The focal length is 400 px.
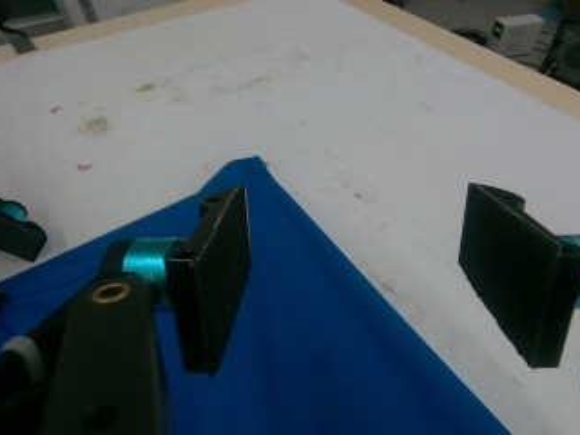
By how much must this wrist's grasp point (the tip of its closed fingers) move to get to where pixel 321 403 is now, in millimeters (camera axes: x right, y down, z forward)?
(-2, 79, 68)

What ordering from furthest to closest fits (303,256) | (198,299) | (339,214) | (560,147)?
1. (560,147)
2. (339,214)
3. (303,256)
4. (198,299)

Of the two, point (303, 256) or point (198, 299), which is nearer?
point (198, 299)

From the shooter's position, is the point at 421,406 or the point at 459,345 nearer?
the point at 421,406

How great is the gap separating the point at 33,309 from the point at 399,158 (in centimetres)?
25.3

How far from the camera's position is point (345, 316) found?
0.206 meters

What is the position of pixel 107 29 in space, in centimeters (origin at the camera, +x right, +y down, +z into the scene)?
(-21.5, -22.2, 47.9)

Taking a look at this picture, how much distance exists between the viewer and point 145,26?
0.482m

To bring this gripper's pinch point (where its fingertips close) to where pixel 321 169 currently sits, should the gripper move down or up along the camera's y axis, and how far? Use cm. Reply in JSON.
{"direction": "up", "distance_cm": 4.2}

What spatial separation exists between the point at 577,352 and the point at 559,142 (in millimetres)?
183

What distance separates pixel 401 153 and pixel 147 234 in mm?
192

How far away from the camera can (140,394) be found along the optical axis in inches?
2.00

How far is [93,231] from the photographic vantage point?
10.38 inches

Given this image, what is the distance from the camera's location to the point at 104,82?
1.296ft

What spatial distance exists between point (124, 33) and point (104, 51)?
0.157 feet

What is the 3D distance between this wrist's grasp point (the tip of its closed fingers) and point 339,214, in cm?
15.0

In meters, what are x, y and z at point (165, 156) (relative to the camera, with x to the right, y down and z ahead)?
(-0.095, -0.047, 0.312)

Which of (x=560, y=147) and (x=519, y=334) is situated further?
(x=560, y=147)

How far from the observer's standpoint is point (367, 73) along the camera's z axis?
1.264 feet

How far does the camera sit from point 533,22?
1.640 m

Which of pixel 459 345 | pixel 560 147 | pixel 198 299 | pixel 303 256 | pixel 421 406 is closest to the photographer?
pixel 198 299

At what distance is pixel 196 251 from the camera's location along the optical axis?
0.078 meters

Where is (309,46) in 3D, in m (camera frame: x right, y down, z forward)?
(0.021, -0.188, 0.430)

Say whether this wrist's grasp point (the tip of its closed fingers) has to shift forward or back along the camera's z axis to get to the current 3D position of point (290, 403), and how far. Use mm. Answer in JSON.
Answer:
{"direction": "forward", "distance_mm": 69}

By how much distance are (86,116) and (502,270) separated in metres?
0.366

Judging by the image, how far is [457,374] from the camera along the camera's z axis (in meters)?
0.186

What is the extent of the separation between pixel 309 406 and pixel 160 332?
8.6 cm
